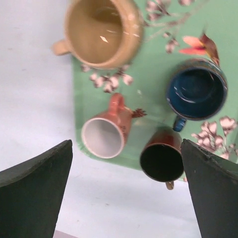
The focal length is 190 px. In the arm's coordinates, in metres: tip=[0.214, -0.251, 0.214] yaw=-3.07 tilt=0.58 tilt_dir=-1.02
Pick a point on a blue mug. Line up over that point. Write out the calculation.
Blue mug: pixel (197, 91)
Going straight down, the gripper lands at: (162, 89)
Gap right in the image: about 0.055 m
Gap up in the image: about 0.000 m
Image right, in the arm's axes = (cos(yaw), sin(yaw)) = (cos(-3.07), sin(-3.07)) = (-0.997, -0.072)
Image up, in the arm's axes = (-sin(yaw), cos(yaw)) = (0.072, -0.997)
Move = gap right * image right + gap up * image up = 0.055 * (-0.997, -0.072) + 0.000 * (0.072, -0.997) = (-0.055, -0.004) m
New position = tip + move = (0.214, -0.251) + (-0.055, -0.004) = (0.159, -0.255) m
Length of the move = sqrt((-0.055)^2 + (-0.004)^2) = 0.055 m
Lined up already (within 0.02 m)? 0.055 >= 0.02, so no
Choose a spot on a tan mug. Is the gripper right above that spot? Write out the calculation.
Tan mug: pixel (100, 29)
Going straight down, the gripper lands at: (162, 89)
Gap right in the image: about -0.101 m
Gap up in the image: about 0.094 m
Image right, in the arm's axes = (cos(yaw), sin(yaw)) = (cos(-3.07), sin(-3.07)) = (-0.997, -0.072)
Image up, in the arm's axes = (-sin(yaw), cos(yaw)) = (0.072, -0.997)
Move = gap right * image right + gap up * image up = -0.101 * (-0.997, -0.072) + 0.094 * (0.072, -0.997) = (0.107, -0.086) m
New position = tip + move = (0.214, -0.251) + (0.107, -0.086) = (0.321, -0.337) m
Length of the move = sqrt(0.107^2 + (-0.086)^2) = 0.137 m
Lined up (within 0.02 m)? 0.137 >= 0.02, so no
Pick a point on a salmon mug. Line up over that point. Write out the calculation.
Salmon mug: pixel (105, 134)
Going straight down, the gripper lands at: (162, 89)
Gap right in the image: about -0.085 m
Gap up in the image: about -0.070 m
Image right, in the arm's axes = (cos(yaw), sin(yaw)) = (cos(-3.07), sin(-3.07)) = (-0.997, -0.072)
Image up, in the arm's axes = (-sin(yaw), cos(yaw)) = (0.072, -0.997)
Move = gap right * image right + gap up * image up = -0.085 * (-0.997, -0.072) + (-0.070) * (0.072, -0.997) = (0.080, 0.076) m
New position = tip + move = (0.214, -0.251) + (0.080, 0.076) = (0.294, -0.175) m
Length of the move = sqrt(0.080^2 + 0.076^2) = 0.110 m
Lined up already (within 0.02 m)? 0.110 >= 0.02, so no
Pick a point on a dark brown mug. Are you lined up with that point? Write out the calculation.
Dark brown mug: pixel (162, 158)
Going straight down, the gripper lands at: (162, 89)
Gap right in the image: about 0.011 m
Gap up in the image: about -0.107 m
Image right, in the arm's axes = (cos(yaw), sin(yaw)) = (cos(-3.07), sin(-3.07)) = (-0.997, -0.072)
Image up, in the arm's axes = (-sin(yaw), cos(yaw)) = (0.072, -0.997)
Move = gap right * image right + gap up * image up = 0.011 * (-0.997, -0.072) + (-0.107) * (0.072, -0.997) = (-0.019, 0.106) m
New position = tip + move = (0.214, -0.251) + (-0.019, 0.106) = (0.195, -0.145) m
Length of the move = sqrt((-0.019)^2 + 0.106^2) = 0.108 m
Lined up (within 0.02 m)? 0.108 >= 0.02, so no
